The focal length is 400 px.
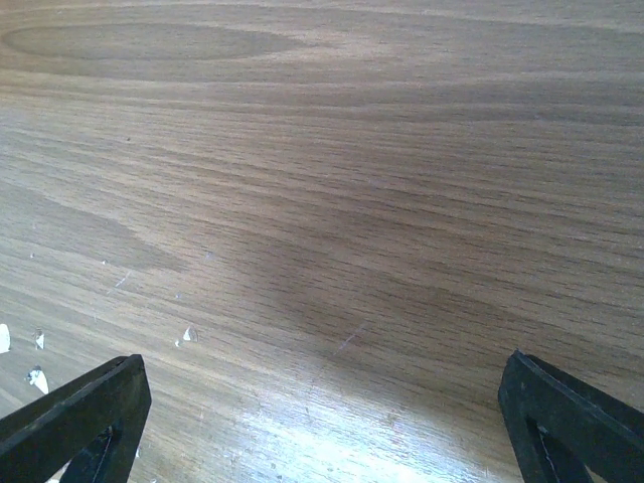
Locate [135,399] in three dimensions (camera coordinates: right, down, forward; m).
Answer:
(-0.043, 0.036, 0.089)

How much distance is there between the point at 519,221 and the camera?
3.86 inches

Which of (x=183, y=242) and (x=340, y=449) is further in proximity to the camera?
(x=183, y=242)

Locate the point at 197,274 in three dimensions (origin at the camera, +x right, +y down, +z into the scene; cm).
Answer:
(-4.3, 1.1, 13.6)

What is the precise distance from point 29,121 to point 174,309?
0.116 m

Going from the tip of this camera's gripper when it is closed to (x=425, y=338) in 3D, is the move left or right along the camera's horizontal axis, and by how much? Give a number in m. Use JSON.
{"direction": "right", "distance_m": 0.027}

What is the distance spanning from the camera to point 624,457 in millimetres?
57

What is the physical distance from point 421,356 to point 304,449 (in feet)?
0.154

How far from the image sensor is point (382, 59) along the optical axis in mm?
113

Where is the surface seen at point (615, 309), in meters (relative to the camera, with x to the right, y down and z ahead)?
(0.067, 0.015, 0.090)

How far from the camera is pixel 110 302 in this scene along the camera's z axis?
152mm

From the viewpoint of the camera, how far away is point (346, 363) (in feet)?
0.375

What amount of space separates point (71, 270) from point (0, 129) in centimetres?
8.3

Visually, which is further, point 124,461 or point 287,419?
point 287,419

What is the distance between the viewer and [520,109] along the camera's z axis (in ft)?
0.323

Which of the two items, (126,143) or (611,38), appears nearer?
(611,38)

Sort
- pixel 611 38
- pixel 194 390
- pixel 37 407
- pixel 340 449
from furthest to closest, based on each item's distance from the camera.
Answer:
1. pixel 194 390
2. pixel 340 449
3. pixel 611 38
4. pixel 37 407

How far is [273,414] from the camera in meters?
0.123

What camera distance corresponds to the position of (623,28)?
3.57 inches

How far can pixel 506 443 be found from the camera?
9.8cm

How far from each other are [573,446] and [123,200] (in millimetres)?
155

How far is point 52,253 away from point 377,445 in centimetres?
15.1

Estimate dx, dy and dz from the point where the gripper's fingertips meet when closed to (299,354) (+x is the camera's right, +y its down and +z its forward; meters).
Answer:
(-0.008, 0.001, 0.025)

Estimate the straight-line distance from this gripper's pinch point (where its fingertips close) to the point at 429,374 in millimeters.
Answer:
30

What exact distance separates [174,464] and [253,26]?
0.502 feet

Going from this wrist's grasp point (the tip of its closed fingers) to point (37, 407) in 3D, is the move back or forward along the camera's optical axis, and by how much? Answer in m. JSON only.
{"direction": "back", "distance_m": 0.027}

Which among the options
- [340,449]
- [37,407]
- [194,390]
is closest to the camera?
[37,407]
